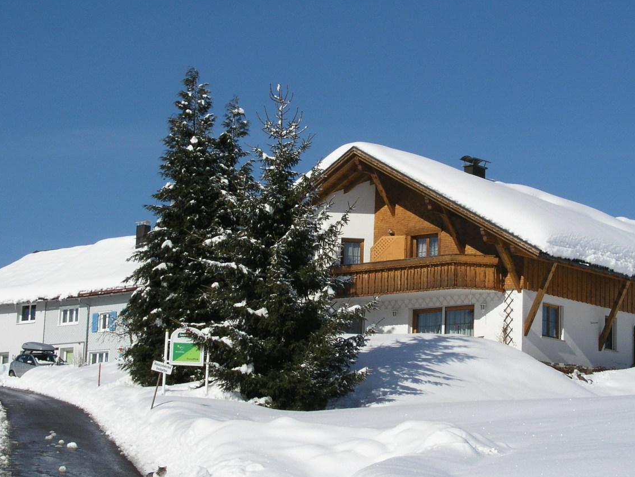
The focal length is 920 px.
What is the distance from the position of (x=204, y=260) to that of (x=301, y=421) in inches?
258

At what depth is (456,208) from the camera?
28.2 m

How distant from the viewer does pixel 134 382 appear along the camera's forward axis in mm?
27145

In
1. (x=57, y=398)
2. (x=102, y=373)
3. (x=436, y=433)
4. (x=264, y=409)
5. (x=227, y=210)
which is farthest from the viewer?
(x=102, y=373)

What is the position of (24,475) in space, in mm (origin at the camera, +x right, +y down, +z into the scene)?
(-4168, 3368, 13233)

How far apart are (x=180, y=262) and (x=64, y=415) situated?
5.97m

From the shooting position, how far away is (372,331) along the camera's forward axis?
70.0 ft

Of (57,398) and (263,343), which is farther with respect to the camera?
(57,398)

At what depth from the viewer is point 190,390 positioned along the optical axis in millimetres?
23218

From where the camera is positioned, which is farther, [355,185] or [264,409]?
[355,185]

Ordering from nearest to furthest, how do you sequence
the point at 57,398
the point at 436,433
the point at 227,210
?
the point at 436,433
the point at 227,210
the point at 57,398

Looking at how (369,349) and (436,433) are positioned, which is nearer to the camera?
(436,433)

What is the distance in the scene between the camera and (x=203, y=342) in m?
22.1

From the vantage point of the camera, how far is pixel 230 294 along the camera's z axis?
21642mm

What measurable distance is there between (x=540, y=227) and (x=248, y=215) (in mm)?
9348

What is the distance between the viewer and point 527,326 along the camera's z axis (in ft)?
91.7

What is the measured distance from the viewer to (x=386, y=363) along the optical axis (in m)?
25.0

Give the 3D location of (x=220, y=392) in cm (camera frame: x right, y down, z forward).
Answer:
(-233, 369, 2214)

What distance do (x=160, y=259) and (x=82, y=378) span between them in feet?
23.4

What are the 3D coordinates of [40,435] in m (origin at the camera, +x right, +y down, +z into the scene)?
(-5.37, 3.83, 18.05)

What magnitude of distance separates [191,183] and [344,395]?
28.1 feet

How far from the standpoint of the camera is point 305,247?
22.1 metres

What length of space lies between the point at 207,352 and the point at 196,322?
10.6ft
